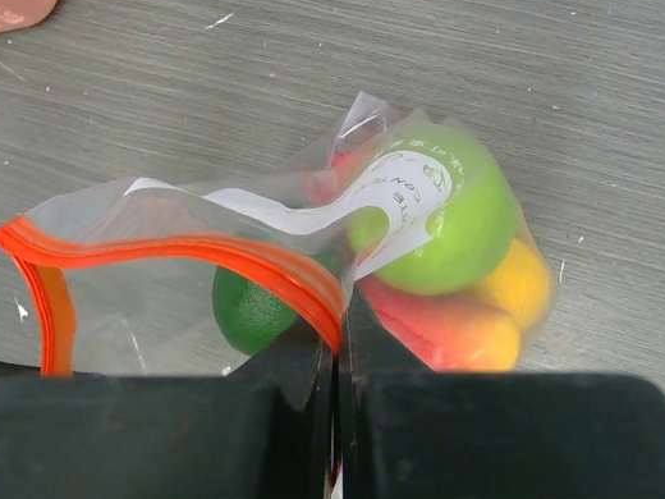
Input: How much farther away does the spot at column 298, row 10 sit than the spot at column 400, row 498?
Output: Around 33.6 centimetres deeper.
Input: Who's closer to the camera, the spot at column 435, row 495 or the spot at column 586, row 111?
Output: The spot at column 435, row 495, I think.
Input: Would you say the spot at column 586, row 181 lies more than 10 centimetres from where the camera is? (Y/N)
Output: Y
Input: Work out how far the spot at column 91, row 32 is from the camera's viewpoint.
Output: Close to 40.3 centimetres.
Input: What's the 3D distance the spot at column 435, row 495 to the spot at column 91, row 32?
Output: It comes to 46.4 centimetres.
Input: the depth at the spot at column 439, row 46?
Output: Maybe 34.6 centimetres.
